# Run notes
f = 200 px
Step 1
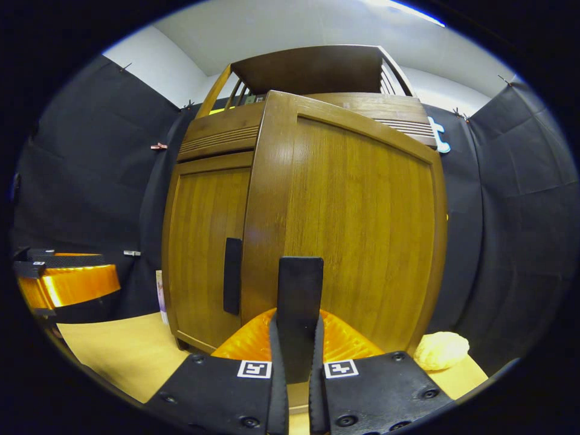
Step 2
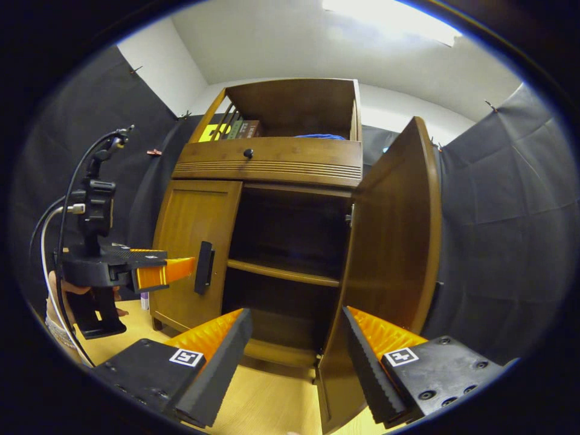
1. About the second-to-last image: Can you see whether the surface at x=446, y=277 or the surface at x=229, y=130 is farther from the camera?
The surface at x=446, y=277
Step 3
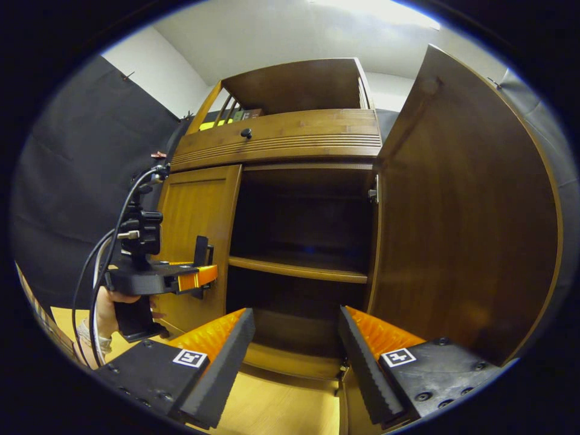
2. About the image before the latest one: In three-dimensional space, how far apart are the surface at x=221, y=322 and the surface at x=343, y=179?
0.394 m
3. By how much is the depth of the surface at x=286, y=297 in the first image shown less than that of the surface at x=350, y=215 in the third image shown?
0.545 m
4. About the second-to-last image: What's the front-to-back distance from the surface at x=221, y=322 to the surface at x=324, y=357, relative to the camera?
0.227 m
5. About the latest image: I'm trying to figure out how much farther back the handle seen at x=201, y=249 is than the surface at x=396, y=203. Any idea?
0.137 m
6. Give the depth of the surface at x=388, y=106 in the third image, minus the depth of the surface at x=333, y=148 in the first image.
0.878 m
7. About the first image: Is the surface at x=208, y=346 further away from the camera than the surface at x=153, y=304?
No
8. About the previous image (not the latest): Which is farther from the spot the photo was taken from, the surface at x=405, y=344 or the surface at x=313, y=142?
The surface at x=313, y=142
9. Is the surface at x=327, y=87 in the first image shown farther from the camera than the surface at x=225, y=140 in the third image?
Yes
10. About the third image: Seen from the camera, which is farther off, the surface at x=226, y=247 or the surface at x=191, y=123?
The surface at x=191, y=123
